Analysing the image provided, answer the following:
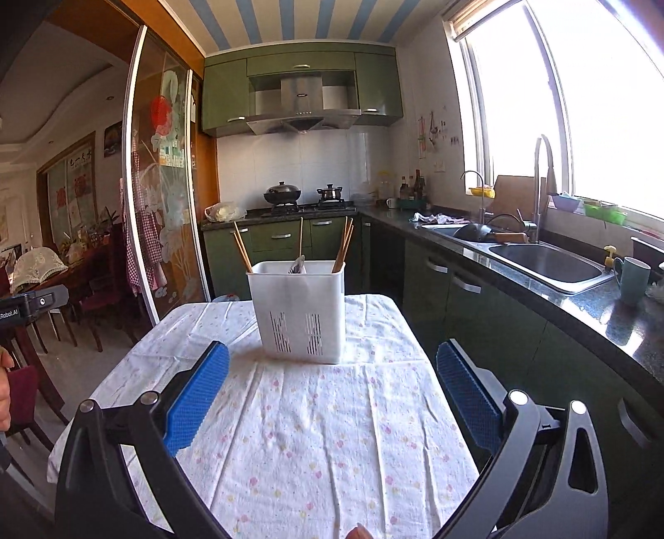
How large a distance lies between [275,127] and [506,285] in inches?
86.40

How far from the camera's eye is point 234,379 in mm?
364

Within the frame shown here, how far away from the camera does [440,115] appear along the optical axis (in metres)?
1.456

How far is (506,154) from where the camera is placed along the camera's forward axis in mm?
1110

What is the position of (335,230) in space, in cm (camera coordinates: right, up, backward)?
(4.2, 34.0, -197.9)

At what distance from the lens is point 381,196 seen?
241.9cm

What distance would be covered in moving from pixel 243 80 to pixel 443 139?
1.700 meters

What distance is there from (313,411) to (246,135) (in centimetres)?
251.7

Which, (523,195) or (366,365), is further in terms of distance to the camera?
(523,195)

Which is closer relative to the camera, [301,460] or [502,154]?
[301,460]

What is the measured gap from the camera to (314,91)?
5.921 ft

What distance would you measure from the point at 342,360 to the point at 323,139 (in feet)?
7.691

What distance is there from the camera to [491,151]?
1229mm

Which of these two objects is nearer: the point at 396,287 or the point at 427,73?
the point at 396,287

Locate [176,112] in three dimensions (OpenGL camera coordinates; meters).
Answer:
(-1.094, 1.151, -1.313)

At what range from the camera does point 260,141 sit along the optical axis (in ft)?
7.141

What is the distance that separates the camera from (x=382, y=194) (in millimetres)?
2409

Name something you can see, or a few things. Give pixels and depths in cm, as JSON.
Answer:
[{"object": "floral-dotted white cloth", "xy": [316, 448], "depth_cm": 24.6}, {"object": "white slotted plastic utensil caddy", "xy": [300, 309], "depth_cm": 37.0}]
